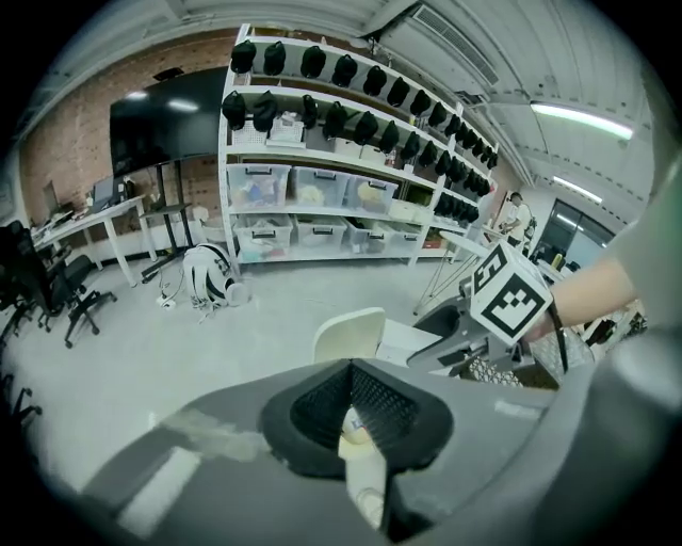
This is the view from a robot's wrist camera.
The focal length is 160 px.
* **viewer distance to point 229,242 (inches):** 43.4
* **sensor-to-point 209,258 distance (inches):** 32.8
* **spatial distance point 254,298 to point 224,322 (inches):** 11.5
